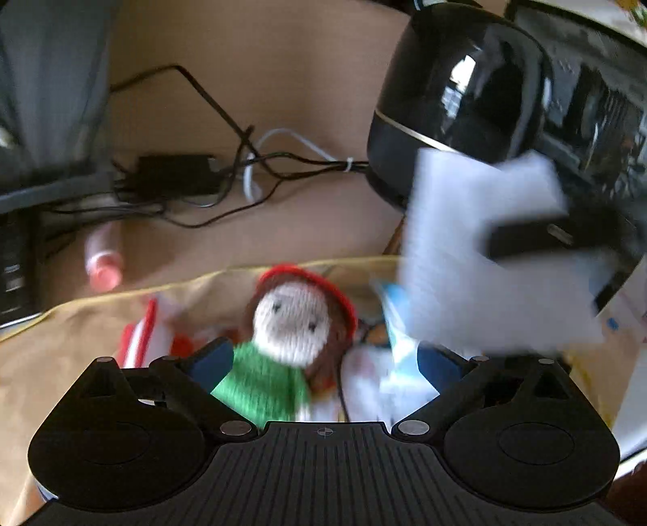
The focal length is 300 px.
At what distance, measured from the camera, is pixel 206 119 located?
33.7 centimetres

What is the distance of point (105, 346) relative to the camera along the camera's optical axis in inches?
7.35

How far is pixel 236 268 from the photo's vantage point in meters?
0.28

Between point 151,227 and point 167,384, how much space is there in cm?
27.3

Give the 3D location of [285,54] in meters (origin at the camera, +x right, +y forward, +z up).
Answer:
(-0.049, 0.317, 0.273)

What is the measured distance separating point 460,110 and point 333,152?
0.764 ft

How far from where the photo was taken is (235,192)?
0.37 metres

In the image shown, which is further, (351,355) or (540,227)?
(351,355)

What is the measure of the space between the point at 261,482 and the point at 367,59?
1.533ft

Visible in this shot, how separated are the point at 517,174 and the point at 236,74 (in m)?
0.34

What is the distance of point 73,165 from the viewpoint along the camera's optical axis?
170 millimetres

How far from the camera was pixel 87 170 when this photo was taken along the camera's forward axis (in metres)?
0.18

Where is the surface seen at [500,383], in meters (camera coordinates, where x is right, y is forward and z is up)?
(0.052, 0.074, -0.034)

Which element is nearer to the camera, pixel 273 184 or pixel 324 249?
pixel 324 249

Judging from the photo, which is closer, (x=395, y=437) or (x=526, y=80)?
(x=395, y=437)

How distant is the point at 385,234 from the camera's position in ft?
1.22

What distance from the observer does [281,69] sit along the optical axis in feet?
1.09

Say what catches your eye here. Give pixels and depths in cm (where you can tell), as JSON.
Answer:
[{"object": "tan desk", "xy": [282, 81], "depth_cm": 34.4}, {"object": "black power adapter", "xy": [173, 173], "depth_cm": 32.2}, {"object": "knitted doll", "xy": [289, 328]}, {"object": "pink-capped tube", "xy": [103, 259], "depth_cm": 21.7}, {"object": "glossy black rounded appliance", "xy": [457, 97], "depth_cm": 23.9}, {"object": "yellow cloth", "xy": [61, 344]}]
